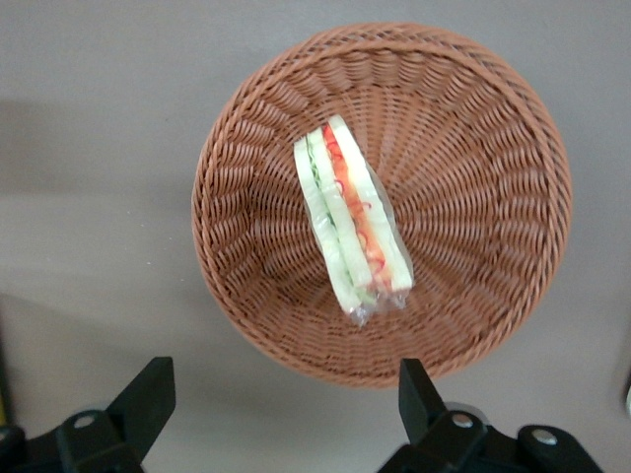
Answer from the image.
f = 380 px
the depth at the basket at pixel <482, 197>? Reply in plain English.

Close to 33 centimeters.

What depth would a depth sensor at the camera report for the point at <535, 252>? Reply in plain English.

30 centimeters.

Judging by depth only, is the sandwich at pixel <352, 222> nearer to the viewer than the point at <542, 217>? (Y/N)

Y

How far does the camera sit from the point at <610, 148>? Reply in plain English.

It's 32 centimeters away.

